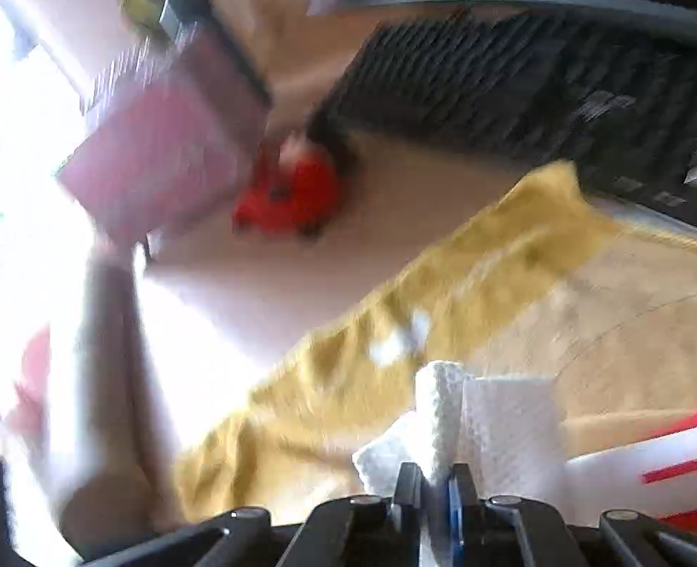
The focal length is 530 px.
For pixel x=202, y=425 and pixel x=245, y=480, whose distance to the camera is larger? Looking at pixel x=202, y=425 and pixel x=245, y=480, the one further back is pixel x=202, y=425.
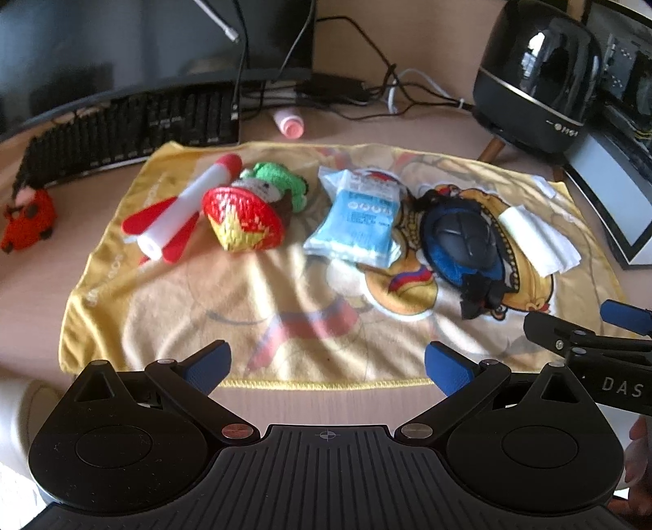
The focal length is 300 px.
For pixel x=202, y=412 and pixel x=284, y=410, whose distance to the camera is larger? Looking at pixel x=202, y=412 and pixel x=284, y=410, the one further back is pixel x=284, y=410.
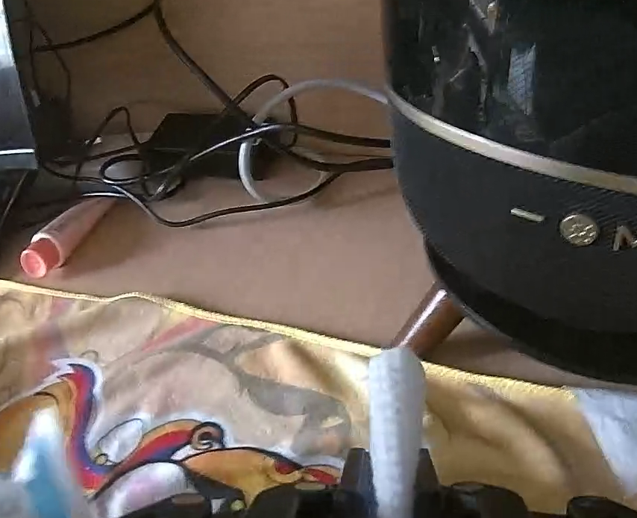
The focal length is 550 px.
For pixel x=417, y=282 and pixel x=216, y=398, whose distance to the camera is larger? Looking at pixel x=417, y=282 and pixel x=216, y=398, the one further back is pixel x=417, y=282.
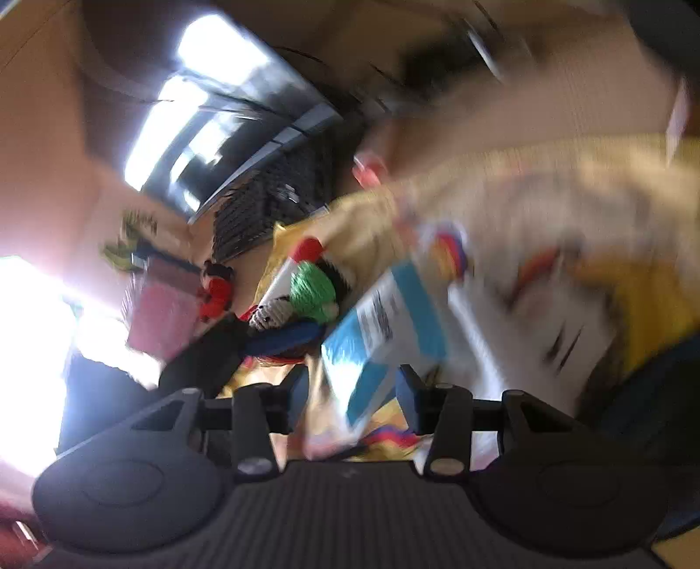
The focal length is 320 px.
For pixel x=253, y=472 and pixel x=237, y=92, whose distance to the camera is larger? Looking at pixel x=253, y=472 and pixel x=237, y=92, the one further back is pixel x=237, y=92.
